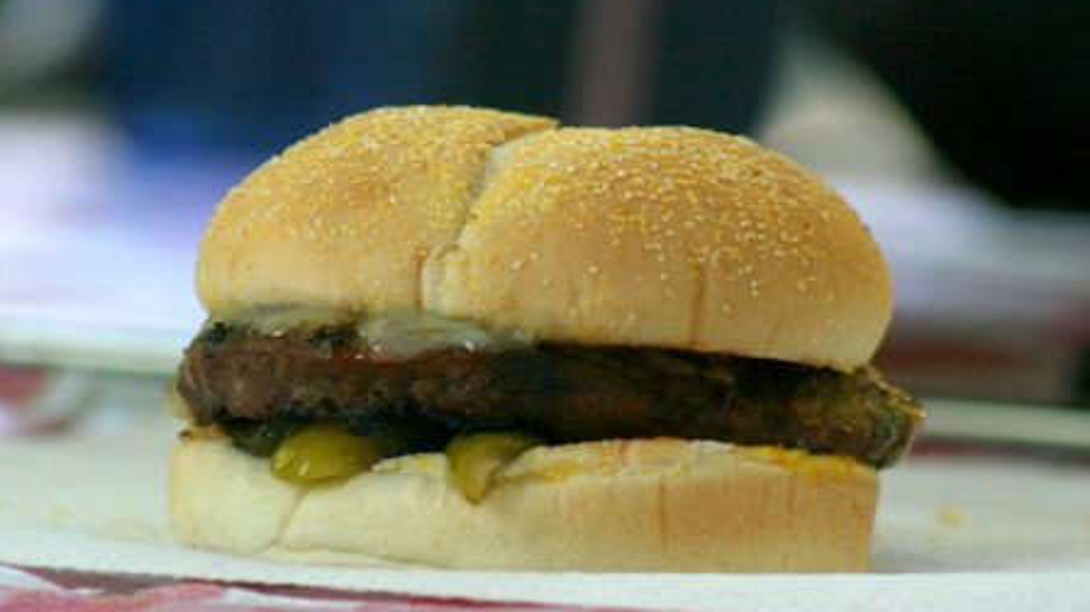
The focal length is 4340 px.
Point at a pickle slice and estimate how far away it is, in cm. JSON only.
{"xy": [332, 452], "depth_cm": 65.7}
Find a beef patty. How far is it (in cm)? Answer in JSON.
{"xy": [542, 393], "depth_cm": 64.4}
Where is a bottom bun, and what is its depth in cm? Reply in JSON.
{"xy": [540, 508], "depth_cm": 64.0}
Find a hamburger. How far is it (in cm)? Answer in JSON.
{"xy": [535, 357], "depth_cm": 64.5}
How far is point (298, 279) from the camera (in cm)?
65.9
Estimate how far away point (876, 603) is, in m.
0.582
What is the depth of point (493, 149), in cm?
68.0
